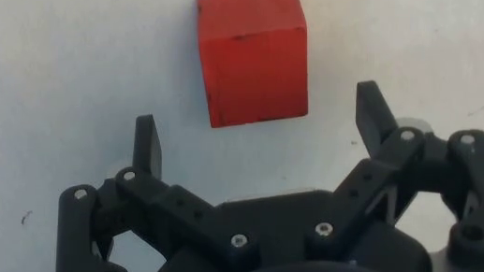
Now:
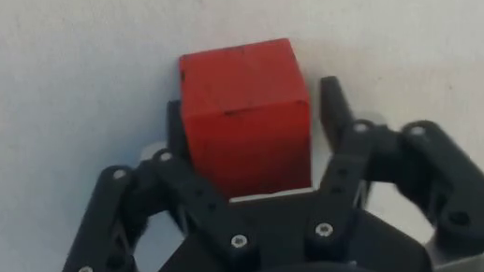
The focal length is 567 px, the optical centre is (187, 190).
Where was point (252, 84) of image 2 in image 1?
[259, 15]
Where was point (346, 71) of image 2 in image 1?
[345, 12]
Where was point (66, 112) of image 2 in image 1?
[98, 45]
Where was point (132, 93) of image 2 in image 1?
[156, 29]
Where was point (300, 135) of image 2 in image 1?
[299, 59]
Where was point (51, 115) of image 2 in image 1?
[84, 47]
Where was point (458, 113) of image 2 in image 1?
[445, 55]
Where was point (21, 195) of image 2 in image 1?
[56, 122]
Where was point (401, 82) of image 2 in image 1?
[393, 24]
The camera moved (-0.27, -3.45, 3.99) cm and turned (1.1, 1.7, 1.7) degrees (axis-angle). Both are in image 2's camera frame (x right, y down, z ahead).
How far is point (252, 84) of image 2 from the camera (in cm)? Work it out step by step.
Same point in image 1: (259, 15)
Lens distortion: small
With the camera's turn undone = (259, 15) rotated by (-1.1, -1.7, -1.7) degrees = (237, 26)
Parallax in y = 26 - 84 = -58 px
Pixels from centre = 26 - 190 = -164 px
Depth = (focal length × move down - pixels from centre × move ahead) / parallax = (567 × (-3.45) - (-164) × 3.99) / (-58) = (-1956.15 - (-654.36)) / (-58) = -1301.79 / (-58) = 22.4 cm
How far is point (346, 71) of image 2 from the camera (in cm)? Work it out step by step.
Same point in image 1: (345, 12)
Lens distortion: small
With the camera's turn undone = (345, 12) rotated by (-1.1, -1.7, -1.7) degrees = (321, 21)
Parallax in y = 21 - 71 = -50 px
Pixels from centre = 21 - 190 = -169 px
Depth = (focal length × move down - pixels from centre × move ahead) / parallax = (567 × (-3.45) - (-169) × 3.99) / (-50) = (-1956.15 - (-674.31)) / (-50) = -1281.84 / (-50) = 25.6 cm
